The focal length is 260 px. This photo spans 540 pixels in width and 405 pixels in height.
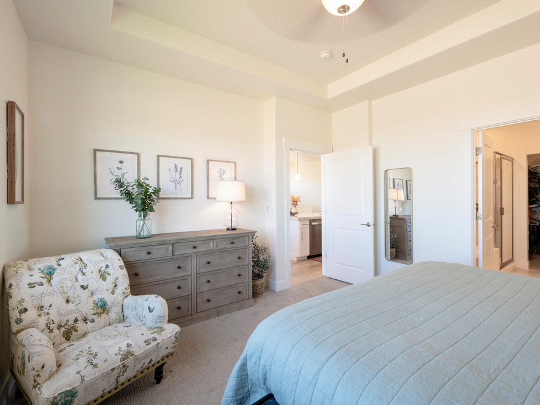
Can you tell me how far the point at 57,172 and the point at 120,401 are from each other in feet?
6.52

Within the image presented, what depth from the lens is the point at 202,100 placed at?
10.6 feet

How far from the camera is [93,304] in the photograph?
1828 mm

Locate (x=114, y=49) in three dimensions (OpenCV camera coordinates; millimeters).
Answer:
(-1479, -1458, 2473)

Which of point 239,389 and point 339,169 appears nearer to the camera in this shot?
point 239,389

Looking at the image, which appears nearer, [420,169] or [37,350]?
[37,350]

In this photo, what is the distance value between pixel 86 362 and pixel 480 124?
12.9 feet

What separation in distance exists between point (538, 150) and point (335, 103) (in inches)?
131

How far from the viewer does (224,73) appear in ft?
9.66

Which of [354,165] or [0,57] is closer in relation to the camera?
[0,57]

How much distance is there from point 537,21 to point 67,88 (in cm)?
413

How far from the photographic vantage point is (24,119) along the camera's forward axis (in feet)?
6.96

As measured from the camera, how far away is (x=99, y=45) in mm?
2405

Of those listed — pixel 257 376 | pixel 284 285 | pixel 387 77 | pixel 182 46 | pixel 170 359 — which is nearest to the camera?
pixel 257 376

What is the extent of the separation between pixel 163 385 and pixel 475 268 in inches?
97.6

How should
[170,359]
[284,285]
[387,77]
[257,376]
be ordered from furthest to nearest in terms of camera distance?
[284,285]
[387,77]
[170,359]
[257,376]

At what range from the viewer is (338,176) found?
160 inches

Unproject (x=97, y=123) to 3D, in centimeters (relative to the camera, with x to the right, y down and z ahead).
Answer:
(-171, -79, 259)

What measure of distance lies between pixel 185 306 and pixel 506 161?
517 cm

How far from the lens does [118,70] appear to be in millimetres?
2720

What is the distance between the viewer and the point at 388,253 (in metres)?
3.68

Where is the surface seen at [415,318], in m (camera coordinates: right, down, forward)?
(0.68, 0.54, 1.21)

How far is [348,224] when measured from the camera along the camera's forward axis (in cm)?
393
